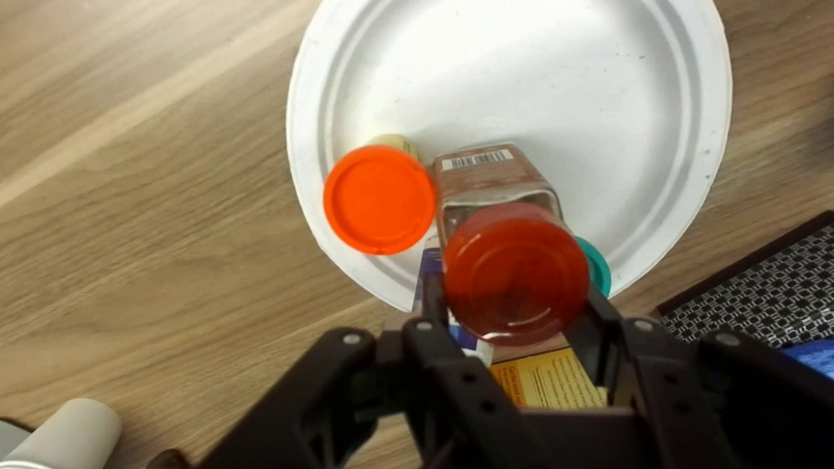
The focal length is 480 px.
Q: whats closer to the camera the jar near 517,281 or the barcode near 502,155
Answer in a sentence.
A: Between the jar near 517,281 and the barcode near 502,155, the one more in the foreground is the jar.
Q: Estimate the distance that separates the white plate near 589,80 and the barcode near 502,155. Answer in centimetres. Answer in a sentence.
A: The distance from the white plate near 589,80 to the barcode near 502,155 is 6.9 centimetres.
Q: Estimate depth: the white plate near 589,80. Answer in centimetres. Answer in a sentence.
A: Looking through the camera, the white plate near 589,80 is about 24.1 centimetres away.
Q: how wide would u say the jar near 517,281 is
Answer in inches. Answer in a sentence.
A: A grasp on the jar near 517,281 requires a jaw opening of about 1.6 inches.
